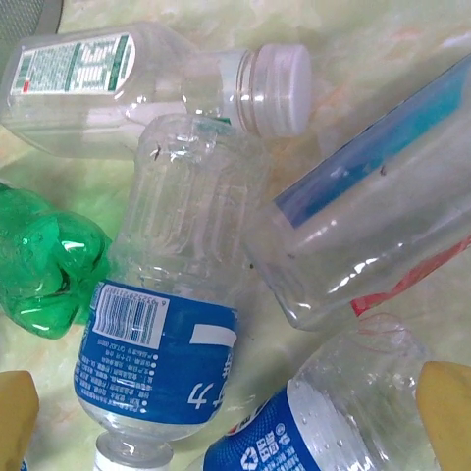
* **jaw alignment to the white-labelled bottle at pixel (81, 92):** 68 millimetres left, 58 millimetres up.
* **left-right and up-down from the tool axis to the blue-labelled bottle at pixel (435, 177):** 67 millimetres right, 39 millimetres up.
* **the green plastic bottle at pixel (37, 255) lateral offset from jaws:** 84 millimetres left.
